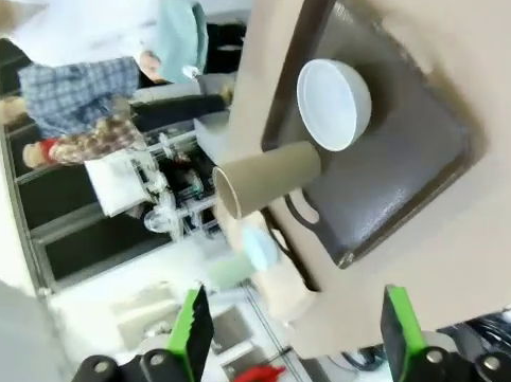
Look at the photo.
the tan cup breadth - 7 cm.
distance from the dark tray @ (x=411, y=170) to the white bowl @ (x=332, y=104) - 14 cm.
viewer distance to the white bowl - 50 cm.
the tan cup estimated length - 18 cm.
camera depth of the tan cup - 56 cm.
